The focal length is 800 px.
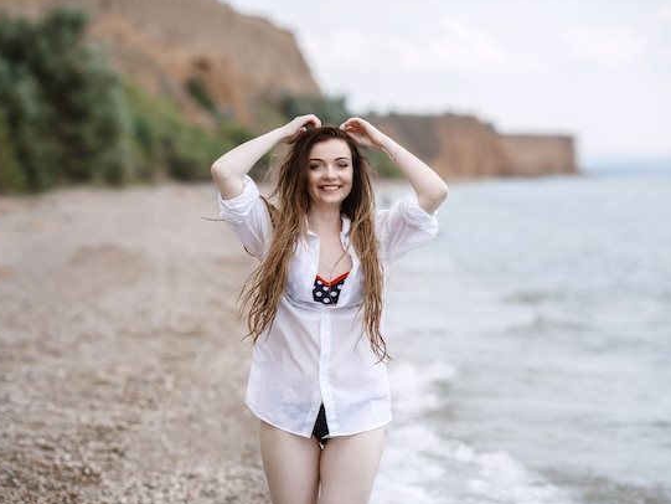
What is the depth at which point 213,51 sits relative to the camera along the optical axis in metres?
75.3

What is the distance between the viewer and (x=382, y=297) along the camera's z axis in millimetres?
3104

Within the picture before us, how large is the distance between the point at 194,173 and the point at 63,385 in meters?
33.8

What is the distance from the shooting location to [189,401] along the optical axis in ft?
19.9

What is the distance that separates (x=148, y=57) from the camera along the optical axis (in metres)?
53.4

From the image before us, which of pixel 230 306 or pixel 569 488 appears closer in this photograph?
pixel 569 488

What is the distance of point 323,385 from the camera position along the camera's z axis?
2956 mm

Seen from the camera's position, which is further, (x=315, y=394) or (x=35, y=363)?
(x=35, y=363)

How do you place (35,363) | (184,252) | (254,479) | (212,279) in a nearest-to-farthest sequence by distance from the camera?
(254,479), (35,363), (212,279), (184,252)

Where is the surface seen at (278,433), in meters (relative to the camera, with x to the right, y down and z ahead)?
(-0.21, 0.68, 2.98)

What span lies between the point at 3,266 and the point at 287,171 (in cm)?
1006

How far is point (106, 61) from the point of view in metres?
27.4

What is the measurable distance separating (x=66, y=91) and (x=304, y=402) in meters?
25.9

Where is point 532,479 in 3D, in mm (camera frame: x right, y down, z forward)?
(1266, 1461, 5092)

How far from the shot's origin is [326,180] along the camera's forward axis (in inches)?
123

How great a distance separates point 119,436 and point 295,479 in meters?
2.39

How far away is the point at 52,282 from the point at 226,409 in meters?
5.85

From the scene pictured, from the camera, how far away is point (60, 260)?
43.3 feet

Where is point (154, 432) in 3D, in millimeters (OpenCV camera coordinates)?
(-1182, 1178, 5226)

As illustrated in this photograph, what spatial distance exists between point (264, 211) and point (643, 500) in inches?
125

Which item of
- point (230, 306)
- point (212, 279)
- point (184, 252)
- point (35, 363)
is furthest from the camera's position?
point (184, 252)

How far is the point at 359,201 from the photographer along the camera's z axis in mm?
3247
